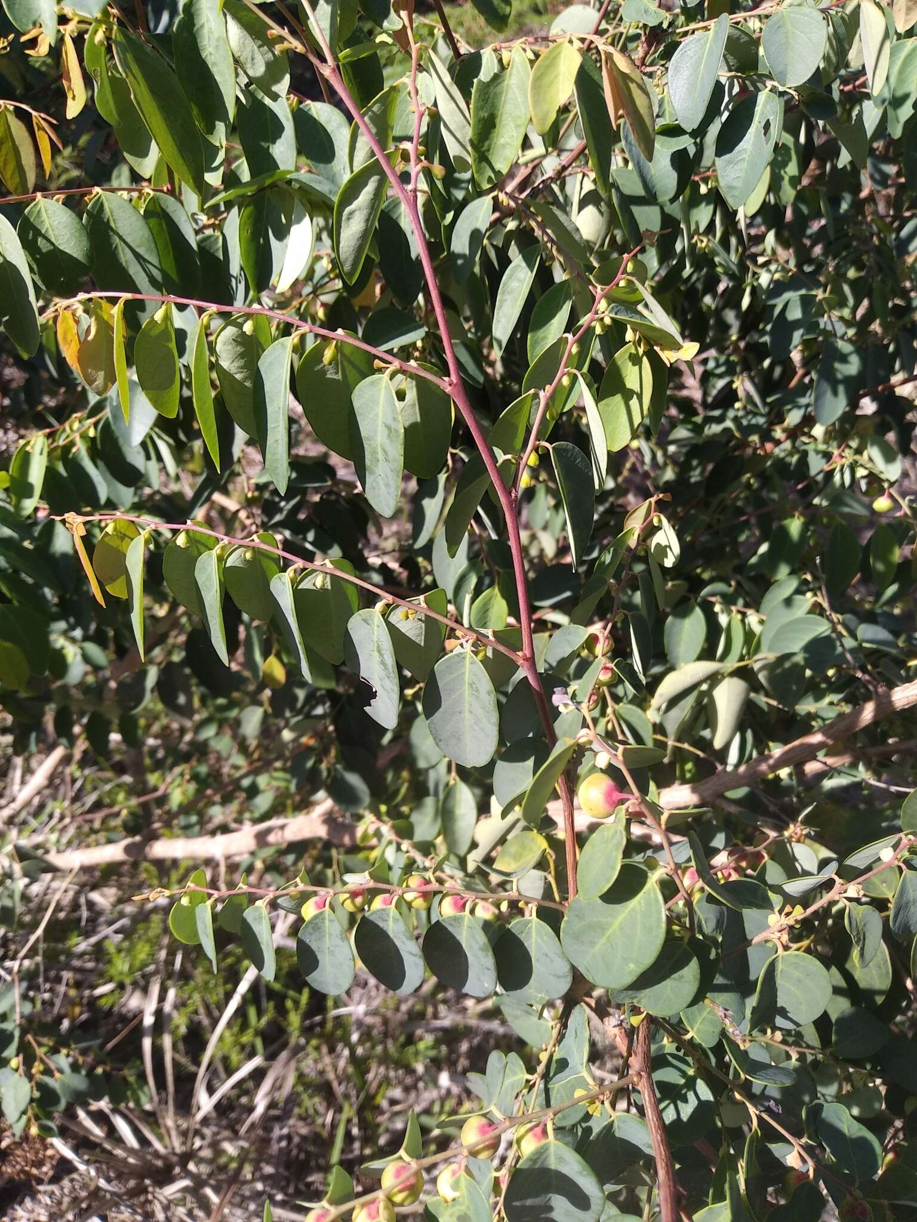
(1) Determine the length of the yellowing leaf at pixel 628,98. (in inches) Digits only.
Solution: 1.5
(2) The green leaf at pixel 162,107 — real length (inches)? Digits only.
Solution: 2.3
(3) What distance is the green leaf at pixel 162,107 from the camera at (inches)? Digits only.
Solution: 14.5
